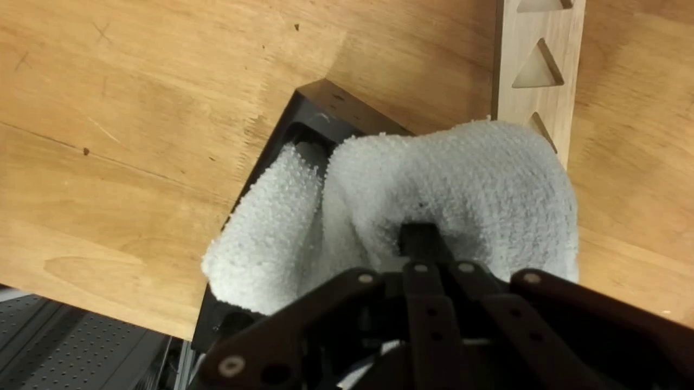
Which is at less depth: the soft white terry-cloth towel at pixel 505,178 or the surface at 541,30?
the soft white terry-cloth towel at pixel 505,178
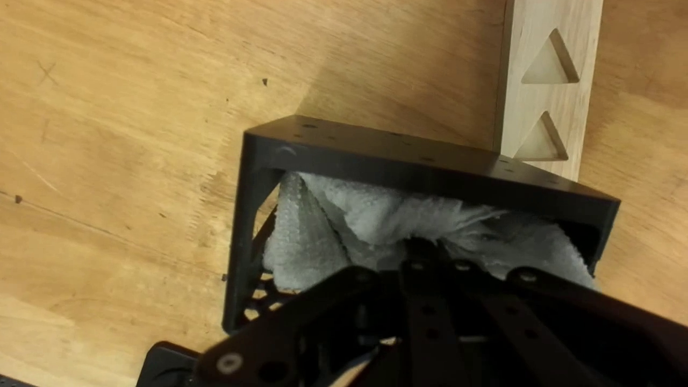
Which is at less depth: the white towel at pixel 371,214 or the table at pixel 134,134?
the white towel
